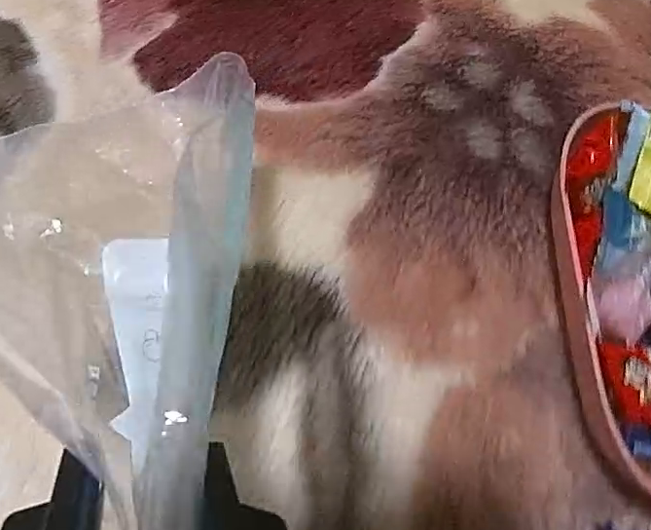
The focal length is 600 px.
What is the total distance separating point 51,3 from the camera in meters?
0.28

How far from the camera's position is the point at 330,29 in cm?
26.1

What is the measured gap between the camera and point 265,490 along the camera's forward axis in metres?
0.16

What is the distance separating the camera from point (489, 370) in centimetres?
17.6

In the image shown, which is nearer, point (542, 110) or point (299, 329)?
point (299, 329)

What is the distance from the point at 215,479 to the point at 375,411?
0.07m

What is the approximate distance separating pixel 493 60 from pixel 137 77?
158 millimetres

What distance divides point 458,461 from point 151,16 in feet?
0.80

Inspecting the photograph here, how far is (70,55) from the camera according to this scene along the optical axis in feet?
0.86

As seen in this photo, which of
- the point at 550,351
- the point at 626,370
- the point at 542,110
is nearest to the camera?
the point at 626,370

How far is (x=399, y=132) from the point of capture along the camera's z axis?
0.22m

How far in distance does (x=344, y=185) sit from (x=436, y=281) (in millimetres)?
43

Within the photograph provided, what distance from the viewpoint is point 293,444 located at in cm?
16.2

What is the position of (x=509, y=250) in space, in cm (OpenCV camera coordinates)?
(6.2, -0.6, 19.4)

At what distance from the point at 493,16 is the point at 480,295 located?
150mm

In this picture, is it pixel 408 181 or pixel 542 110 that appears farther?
pixel 542 110

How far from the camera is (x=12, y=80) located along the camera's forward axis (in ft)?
0.84

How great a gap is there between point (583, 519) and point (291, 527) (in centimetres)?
9.0

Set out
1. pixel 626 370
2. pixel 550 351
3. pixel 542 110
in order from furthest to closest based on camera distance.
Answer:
pixel 542 110, pixel 550 351, pixel 626 370

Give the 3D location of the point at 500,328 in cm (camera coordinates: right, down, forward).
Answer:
(5.6, 1.8, 18.2)

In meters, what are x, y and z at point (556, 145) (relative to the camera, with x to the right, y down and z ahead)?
(0.091, -0.046, 0.216)

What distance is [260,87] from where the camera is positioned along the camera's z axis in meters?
0.24

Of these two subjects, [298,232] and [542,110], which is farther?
[542,110]
